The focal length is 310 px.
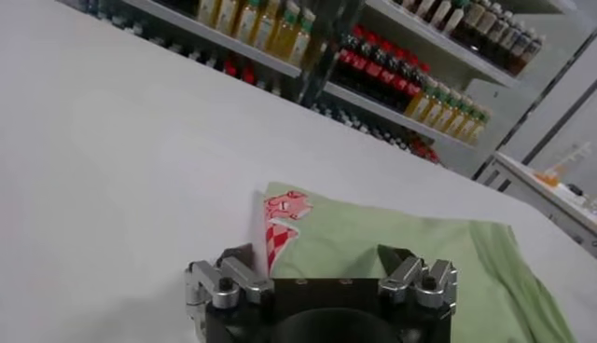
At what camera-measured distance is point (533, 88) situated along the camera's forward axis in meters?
1.369

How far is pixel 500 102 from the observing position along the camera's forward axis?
1489 millimetres

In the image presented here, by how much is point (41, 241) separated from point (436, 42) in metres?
1.445

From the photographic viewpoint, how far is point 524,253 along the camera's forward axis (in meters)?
0.493

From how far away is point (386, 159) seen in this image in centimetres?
55.4

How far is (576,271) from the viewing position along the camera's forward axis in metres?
0.537

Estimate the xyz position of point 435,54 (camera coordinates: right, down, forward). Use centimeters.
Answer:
(70.6, -63.4, 160.5)

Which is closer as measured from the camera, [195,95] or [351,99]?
[195,95]

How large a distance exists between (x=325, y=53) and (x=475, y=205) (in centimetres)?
78.6

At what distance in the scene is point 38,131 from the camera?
238 mm

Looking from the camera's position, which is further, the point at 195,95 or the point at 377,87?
the point at 377,87

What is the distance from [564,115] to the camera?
226.0 cm

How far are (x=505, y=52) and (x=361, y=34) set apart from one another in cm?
68.9

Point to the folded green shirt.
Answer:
(424,238)

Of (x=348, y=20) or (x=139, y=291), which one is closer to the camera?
(x=139, y=291)

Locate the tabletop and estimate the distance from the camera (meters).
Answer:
(112, 158), 0.252 meters

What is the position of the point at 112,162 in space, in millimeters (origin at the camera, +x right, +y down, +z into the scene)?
(-155, -10, 249)

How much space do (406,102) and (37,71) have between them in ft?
4.443

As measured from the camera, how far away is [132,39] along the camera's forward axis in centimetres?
47.2
